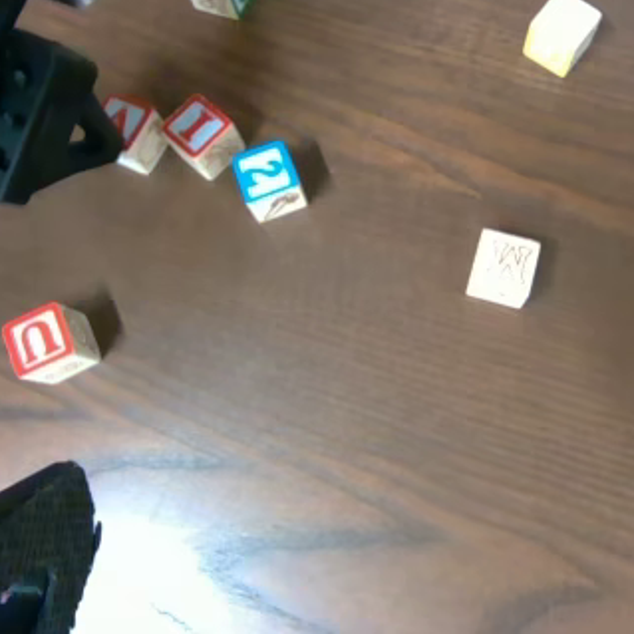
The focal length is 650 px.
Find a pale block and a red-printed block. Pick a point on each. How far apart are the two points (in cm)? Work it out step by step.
Pale block: pixel (503, 275), depth ≈ 32.4 cm
Red-printed block: pixel (52, 346), depth ≈ 31.9 cm
Difference across the image ≈ 22.7 cm
Depth difference = 32.4 − 31.9 = 0.5 cm
Straight-line distance = √(difference across the image² + depth difference²) = √(22.7² + 0.5²) = 22.7 cm
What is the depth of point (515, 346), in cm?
34.3
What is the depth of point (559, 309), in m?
0.35
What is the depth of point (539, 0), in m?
0.40
